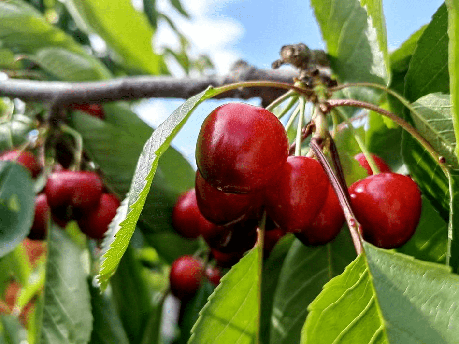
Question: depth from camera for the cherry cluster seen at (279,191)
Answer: 207 mm

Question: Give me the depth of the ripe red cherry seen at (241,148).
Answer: 195 mm

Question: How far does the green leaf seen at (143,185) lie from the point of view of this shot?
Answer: 180 mm

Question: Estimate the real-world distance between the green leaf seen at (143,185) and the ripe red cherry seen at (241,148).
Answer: 30 mm

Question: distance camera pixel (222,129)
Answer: 195 mm

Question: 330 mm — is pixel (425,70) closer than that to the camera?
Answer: yes

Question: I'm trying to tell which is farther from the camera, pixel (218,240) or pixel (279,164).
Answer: pixel (218,240)

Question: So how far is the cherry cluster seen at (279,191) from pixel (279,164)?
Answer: 9 mm

